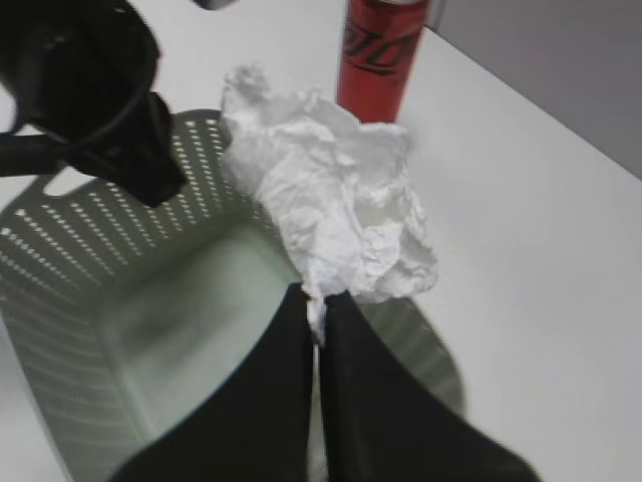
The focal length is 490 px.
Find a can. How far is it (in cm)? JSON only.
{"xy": [387, 55], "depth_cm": 30.1}
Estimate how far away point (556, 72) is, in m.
0.43
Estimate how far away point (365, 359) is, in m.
0.09
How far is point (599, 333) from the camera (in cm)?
34.7
